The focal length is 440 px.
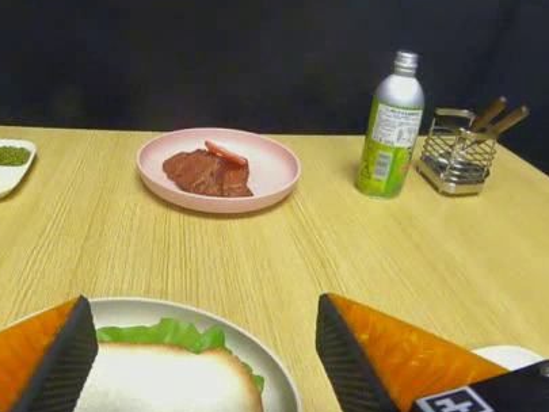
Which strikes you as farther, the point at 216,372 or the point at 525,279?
the point at 525,279

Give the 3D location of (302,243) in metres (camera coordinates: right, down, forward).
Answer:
(0.031, 0.046, 0.468)

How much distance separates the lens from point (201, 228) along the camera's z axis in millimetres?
470

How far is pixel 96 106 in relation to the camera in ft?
2.51

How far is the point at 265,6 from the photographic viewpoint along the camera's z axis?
27.00 inches

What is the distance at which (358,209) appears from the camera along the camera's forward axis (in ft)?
1.79

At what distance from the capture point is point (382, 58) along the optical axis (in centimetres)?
77.1

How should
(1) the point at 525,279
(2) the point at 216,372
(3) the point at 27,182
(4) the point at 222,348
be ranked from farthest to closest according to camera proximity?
(3) the point at 27,182 → (1) the point at 525,279 → (4) the point at 222,348 → (2) the point at 216,372

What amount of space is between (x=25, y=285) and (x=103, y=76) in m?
0.54

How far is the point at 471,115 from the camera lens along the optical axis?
0.59 m

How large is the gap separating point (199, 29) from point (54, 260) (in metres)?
0.53

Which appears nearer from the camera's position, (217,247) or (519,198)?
(217,247)

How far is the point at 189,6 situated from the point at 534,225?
67.0 cm

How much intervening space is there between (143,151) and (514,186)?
56.1 centimetres

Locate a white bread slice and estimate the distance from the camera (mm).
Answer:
(161, 411), 228 mm

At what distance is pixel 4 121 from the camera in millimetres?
764

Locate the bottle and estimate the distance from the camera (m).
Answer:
[393,130], 0.518 m

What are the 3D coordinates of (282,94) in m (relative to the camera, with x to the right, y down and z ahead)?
(0.018, -0.233, 0.791)

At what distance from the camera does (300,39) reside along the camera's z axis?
731 millimetres
